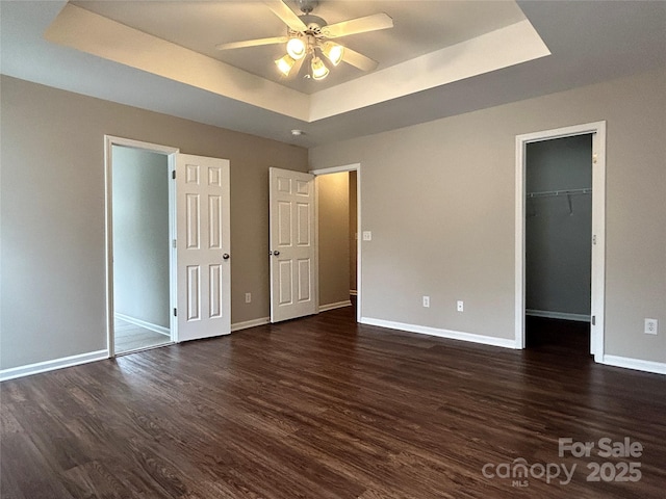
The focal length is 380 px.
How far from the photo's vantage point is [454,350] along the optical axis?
12.7ft

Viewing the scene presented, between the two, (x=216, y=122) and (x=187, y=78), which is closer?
(x=187, y=78)

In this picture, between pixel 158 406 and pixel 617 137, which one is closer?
pixel 158 406

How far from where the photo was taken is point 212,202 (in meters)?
4.47

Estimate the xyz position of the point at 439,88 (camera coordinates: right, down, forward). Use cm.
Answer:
(97, -146, 345)

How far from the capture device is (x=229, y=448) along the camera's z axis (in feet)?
6.77

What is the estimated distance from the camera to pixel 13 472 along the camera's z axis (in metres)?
1.86

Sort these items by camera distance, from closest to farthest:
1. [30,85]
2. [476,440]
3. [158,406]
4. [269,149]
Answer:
[476,440]
[158,406]
[30,85]
[269,149]

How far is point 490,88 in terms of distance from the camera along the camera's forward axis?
346 centimetres

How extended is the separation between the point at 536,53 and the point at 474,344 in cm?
278

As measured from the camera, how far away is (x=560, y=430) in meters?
2.21

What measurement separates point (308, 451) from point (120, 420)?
4.16ft

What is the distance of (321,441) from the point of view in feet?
6.98

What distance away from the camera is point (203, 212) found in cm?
438

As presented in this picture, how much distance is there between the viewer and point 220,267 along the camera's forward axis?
4.56 meters

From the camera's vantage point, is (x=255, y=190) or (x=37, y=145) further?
(x=255, y=190)

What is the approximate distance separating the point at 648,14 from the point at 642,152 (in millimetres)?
1269

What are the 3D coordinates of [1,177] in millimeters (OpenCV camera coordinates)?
(-2724, -594, 3121)

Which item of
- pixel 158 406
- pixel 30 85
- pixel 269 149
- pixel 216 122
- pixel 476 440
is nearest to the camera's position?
pixel 476 440

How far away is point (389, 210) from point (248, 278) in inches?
80.4

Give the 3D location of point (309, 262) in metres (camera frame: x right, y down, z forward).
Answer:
(-0.35, 0.19, 5.63)

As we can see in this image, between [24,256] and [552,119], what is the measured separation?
4904 millimetres

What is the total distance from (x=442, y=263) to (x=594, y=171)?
170 centimetres
